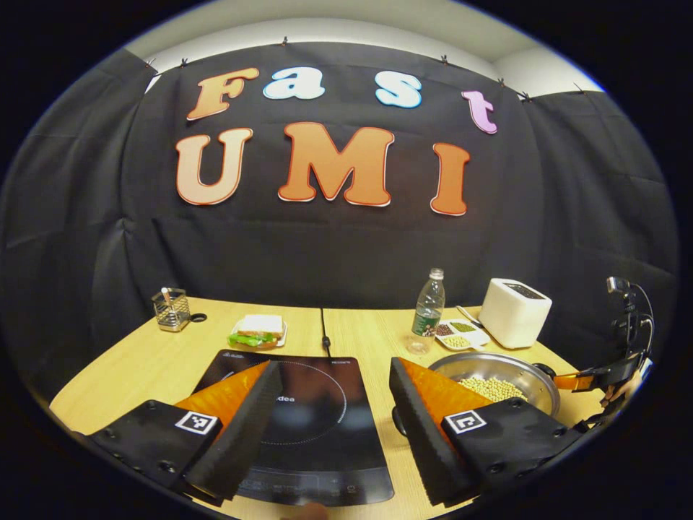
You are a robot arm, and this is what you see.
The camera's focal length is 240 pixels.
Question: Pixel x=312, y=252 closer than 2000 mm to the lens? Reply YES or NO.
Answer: YES.

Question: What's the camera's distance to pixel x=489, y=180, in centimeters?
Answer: ~67.5 cm.

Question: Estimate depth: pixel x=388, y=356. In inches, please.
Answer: ~19.3 in.

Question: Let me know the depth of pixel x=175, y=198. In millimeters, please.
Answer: ~642 mm.

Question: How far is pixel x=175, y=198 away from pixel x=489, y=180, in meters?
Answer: ~1.138 m.

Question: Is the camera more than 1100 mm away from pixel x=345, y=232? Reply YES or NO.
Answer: NO.

